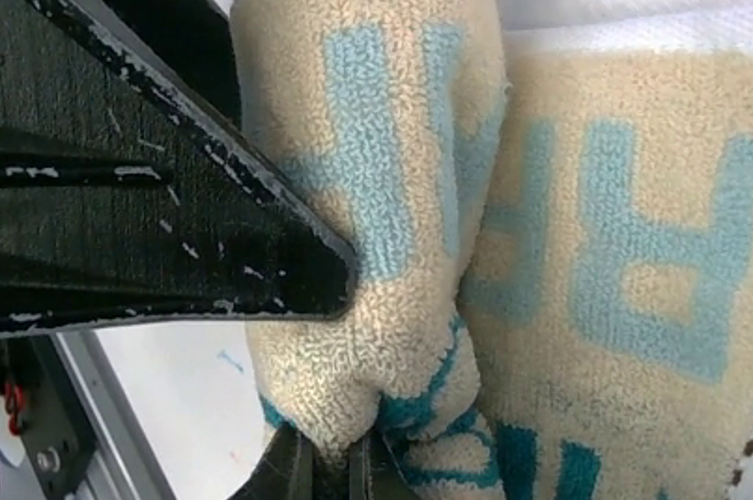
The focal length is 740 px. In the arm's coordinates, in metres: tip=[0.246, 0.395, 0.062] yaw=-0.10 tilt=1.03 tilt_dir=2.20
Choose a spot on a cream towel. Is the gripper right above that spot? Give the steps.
Cream towel: pixel (625, 284)
Spot straight below the gripper: (459, 405)
Error right in the picture ≈ 0.039 m
Error up in the picture ≈ 0.032 m
Picture right, in the arm's axes = (cos(yaw), sin(yaw)) = (cos(-0.10), sin(-0.10)) = (0.995, -0.100)
Picture up, in the arm's axes = (-sin(yaw), cos(yaw)) = (0.100, 0.995)
Move = error right * picture right + error up * picture up = 0.039 * (0.995, -0.100) + 0.032 * (0.100, 0.995) = (0.042, 0.028) m
New position = tip + move = (0.246, 0.395) + (0.042, 0.028) = (0.288, 0.423) m
Length of the move = sqrt(0.042^2 + 0.028^2) = 0.050 m
Lined up (within 0.02 m)? 0.050 >= 0.02, so no
